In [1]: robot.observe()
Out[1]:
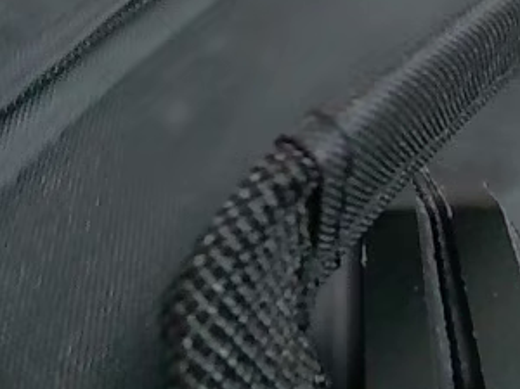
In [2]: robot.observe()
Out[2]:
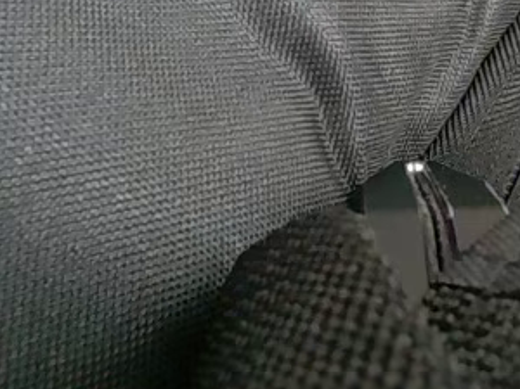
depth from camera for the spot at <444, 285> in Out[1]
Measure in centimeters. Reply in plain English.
The spot at <444, 285> in Out[1] has a depth from the camera of 6.8 cm.
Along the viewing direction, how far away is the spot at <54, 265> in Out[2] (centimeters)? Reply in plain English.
Along the camera's viewing axis, the spot at <54, 265> in Out[2] is 7.4 cm out.
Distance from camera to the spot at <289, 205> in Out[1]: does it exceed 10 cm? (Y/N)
N
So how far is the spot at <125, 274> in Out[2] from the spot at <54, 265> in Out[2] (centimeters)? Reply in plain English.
Straight-line distance, the spot at <125, 274> in Out[2] to the spot at <54, 265> in Out[2]: 0.7 cm.
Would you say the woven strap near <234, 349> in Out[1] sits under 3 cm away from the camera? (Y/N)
N
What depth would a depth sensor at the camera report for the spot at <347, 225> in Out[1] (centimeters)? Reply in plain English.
The picture puts the spot at <347, 225> in Out[1] at a depth of 7.0 cm.
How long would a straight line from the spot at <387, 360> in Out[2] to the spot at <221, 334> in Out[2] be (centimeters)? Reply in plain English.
A straight line from the spot at <387, 360> in Out[2] to the spot at <221, 334> in Out[2] would be 2.0 cm long.
